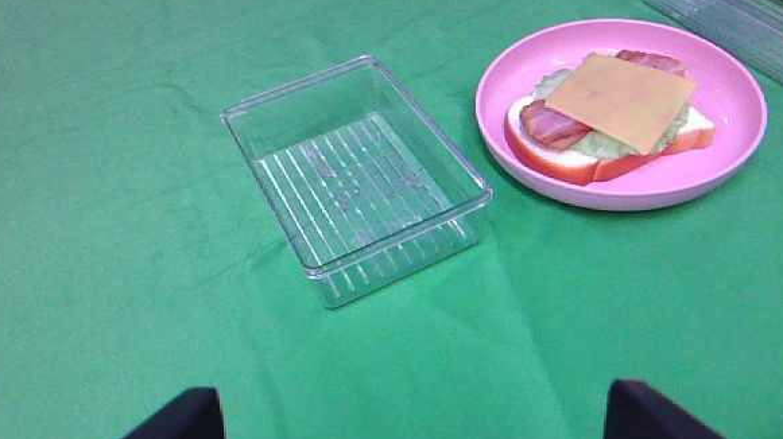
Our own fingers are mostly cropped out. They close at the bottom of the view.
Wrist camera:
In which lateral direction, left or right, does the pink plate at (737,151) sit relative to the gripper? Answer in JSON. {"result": "right"}
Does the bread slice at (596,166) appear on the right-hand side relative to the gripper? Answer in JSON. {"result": true}
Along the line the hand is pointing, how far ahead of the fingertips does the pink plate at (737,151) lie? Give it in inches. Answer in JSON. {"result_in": 14.5}
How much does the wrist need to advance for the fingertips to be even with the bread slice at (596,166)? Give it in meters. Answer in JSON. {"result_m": 0.365}
